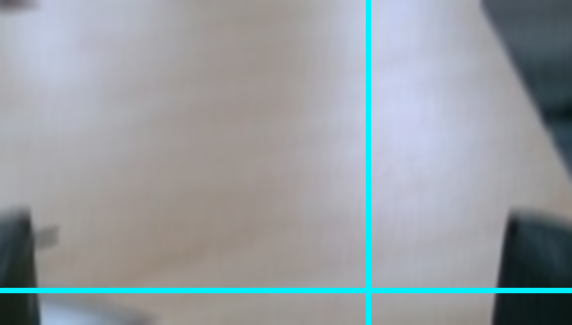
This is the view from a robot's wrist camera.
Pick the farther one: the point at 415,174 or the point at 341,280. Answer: The point at 415,174
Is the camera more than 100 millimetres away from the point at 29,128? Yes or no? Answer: Yes
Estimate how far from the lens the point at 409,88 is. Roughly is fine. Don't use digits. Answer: Two hundred sixty millimetres
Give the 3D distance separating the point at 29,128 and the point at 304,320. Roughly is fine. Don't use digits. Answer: One hundred sixty-three millimetres
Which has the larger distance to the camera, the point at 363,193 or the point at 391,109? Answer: The point at 391,109
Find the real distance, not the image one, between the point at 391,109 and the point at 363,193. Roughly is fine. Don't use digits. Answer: Fifty millimetres
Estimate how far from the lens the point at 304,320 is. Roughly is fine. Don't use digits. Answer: One hundred seventy millimetres
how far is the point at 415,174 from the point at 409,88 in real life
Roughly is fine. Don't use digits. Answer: Fifty-five millimetres
